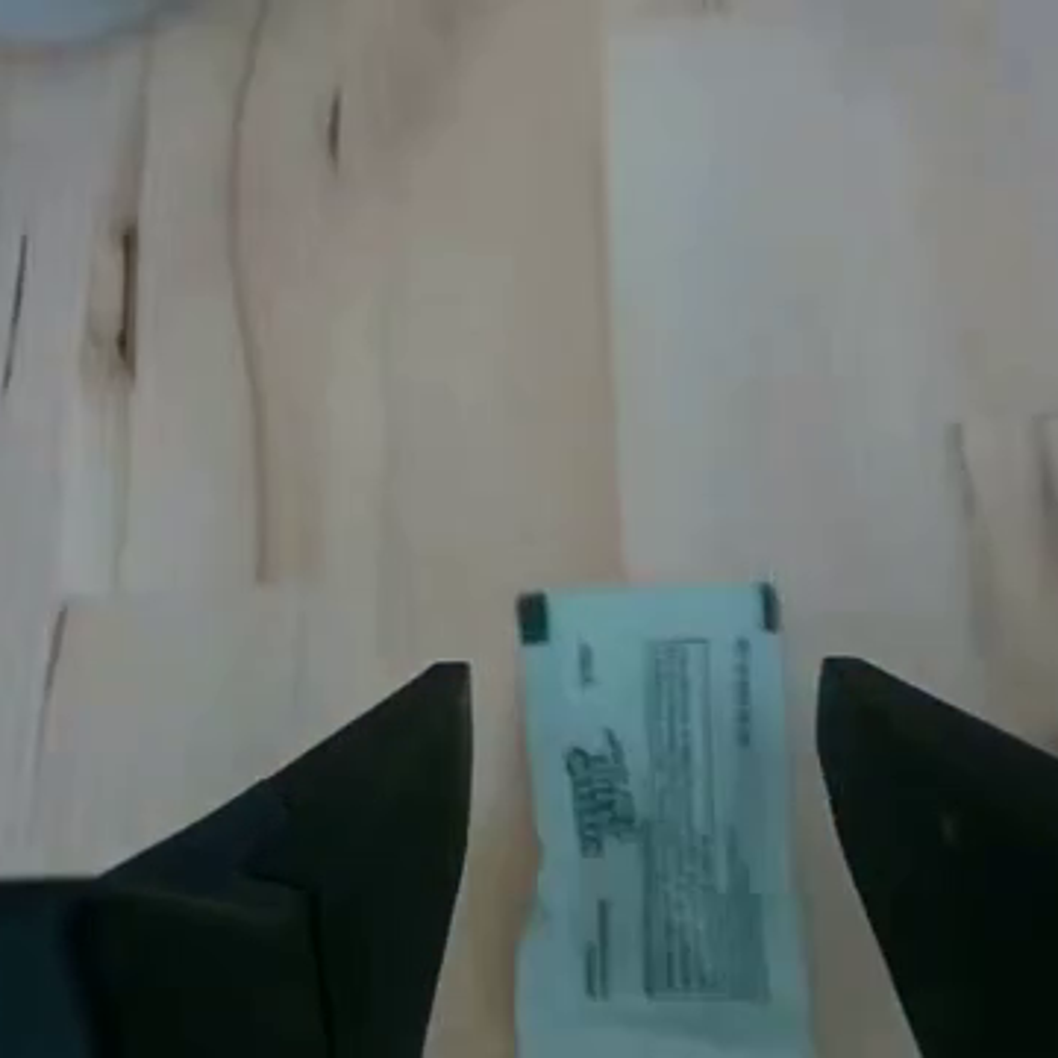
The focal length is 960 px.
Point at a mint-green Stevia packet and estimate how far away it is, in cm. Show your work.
Location: (648, 789)
Edge pixels: (536, 819), (789, 819)
Apparent size = 789 - 536 = 253 px
Real size ≈ 3.1 cm
Distance = focal length × real size / apparent size = 960 × 3.1 / 253 = 11.8 cm
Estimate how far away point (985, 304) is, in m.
0.125
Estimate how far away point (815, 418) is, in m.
0.126
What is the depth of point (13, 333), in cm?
15.5
